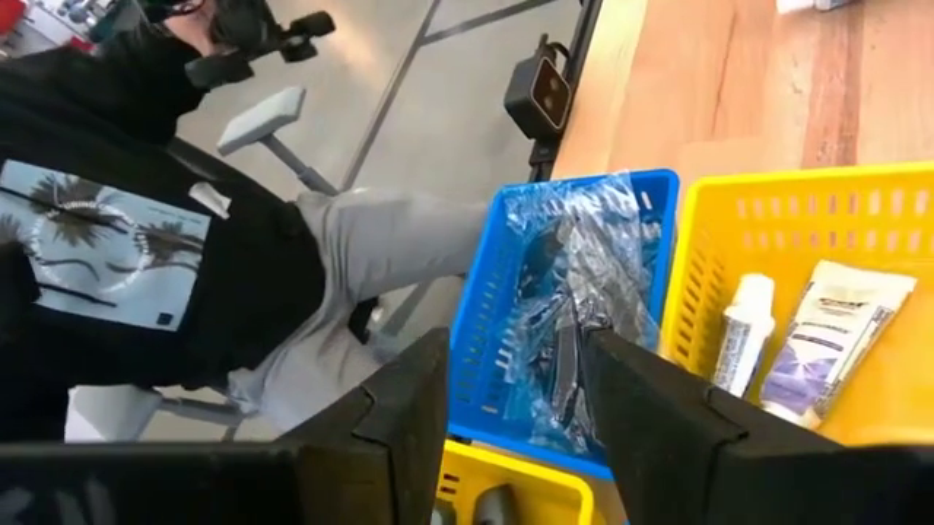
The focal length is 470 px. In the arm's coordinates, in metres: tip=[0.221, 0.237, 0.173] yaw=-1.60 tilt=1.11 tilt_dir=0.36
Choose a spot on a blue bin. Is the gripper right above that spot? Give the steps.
Blue bin: at (477, 387)
Going straight down, the gripper lands at: (707, 472)
Offset right in the image ≈ -0.106 m
Offset up in the image ≈ 0.054 m
Image right, in the arm's axes = (cos(yaw), sin(yaw)) = (cos(-1.60), sin(-1.60)) = (-0.029, -1.000)
Image up, in the arm's axes = (-sin(yaw), cos(yaw)) = (1.000, -0.029)
Move = offset right × image right + offset up × image up = -0.106 × (-0.029, -1.000) + 0.054 × (1.000, -0.029) = (0.057, 0.104) m
Target = tip + move = (0.221, 0.237) + (0.057, 0.104) = (0.278, 0.341) m
Length of the move = √(0.057² + 0.104²) = 0.119 m
Lined up (within 0.02 m)? 0.119 ≥ 0.02, so no
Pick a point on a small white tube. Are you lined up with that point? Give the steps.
Small white tube: at (750, 323)
Going straight down, the gripper lands at: (707, 472)
Offset right in the image ≈ 0.040 m
Offset up in the image ≈ 0.056 m
Image right, in the arm's axes = (cos(yaw), sin(yaw)) = (cos(-1.60), sin(-1.60)) = (-0.029, -1.000)
Image up, in the arm's axes = (-sin(yaw), cos(yaw)) = (1.000, -0.029)
Move = offset right × image right + offset up × image up = 0.040 × (-0.029, -1.000) + 0.056 × (1.000, -0.029) = (0.055, -0.042) m
Target = tip + move = (0.221, 0.237) + (0.055, -0.042) = (0.276, 0.195) m
Length of the move = √(0.055² + (-0.042)²) = 0.069 m
Lined up (within 0.02 m)? 0.069 ≥ 0.02, so no
